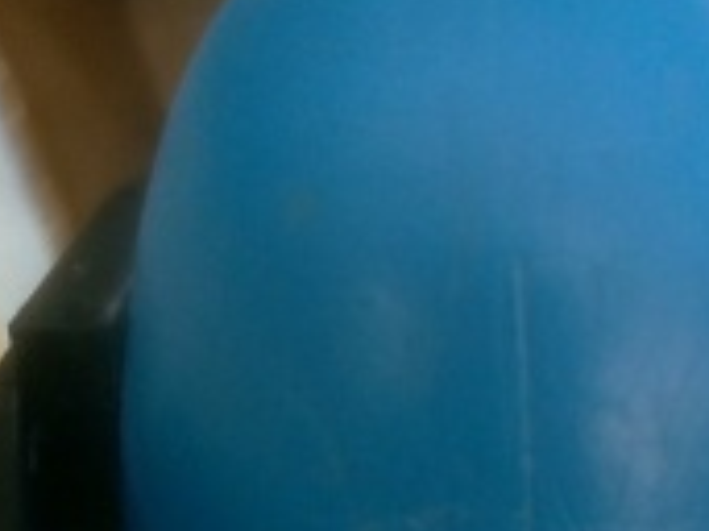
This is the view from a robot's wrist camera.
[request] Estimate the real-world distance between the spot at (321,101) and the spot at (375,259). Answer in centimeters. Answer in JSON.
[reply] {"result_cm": 1.4}
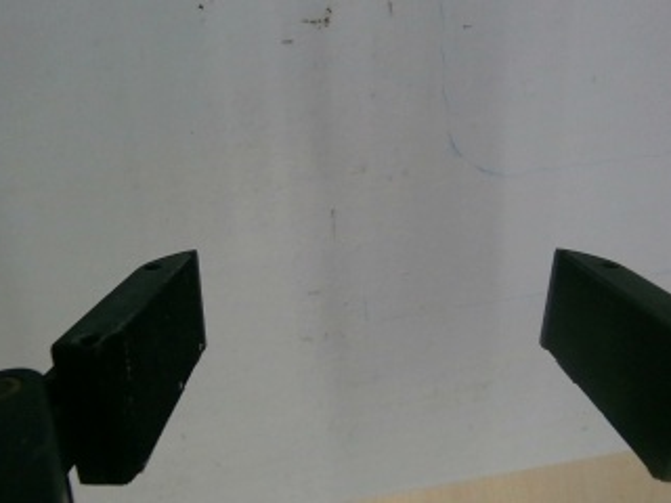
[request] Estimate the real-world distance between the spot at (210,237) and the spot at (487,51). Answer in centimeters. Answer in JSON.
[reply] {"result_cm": 16.6}
